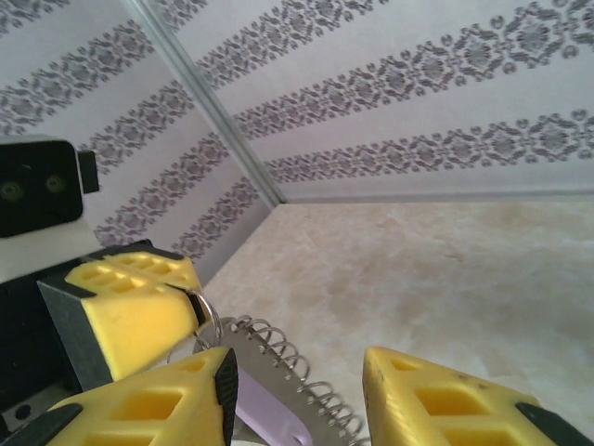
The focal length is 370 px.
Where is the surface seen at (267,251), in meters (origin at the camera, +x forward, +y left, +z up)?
(0.781, 0.063, -0.052)

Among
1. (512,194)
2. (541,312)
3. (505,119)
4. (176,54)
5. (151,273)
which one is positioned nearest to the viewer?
(151,273)

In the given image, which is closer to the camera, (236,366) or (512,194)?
(236,366)

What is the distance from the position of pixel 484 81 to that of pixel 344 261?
32.8 cm

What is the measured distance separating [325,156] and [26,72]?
55.7 centimetres

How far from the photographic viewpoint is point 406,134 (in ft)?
1.95

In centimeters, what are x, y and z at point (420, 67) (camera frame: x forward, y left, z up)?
(50.0, -17.1, 22.0)

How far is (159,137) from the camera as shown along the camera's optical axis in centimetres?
78.1

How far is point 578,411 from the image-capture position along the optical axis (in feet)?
0.98

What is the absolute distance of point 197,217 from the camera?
0.85 m

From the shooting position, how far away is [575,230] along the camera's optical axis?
0.43m

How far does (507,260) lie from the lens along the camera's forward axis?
0.45 meters

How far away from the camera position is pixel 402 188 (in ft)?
2.23

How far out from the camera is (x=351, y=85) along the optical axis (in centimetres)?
59.2

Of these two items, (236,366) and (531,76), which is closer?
(236,366)

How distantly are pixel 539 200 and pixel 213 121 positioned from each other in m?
0.67

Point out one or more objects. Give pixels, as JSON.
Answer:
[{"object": "key", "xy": [271, 420]}]

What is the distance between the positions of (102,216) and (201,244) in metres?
0.22
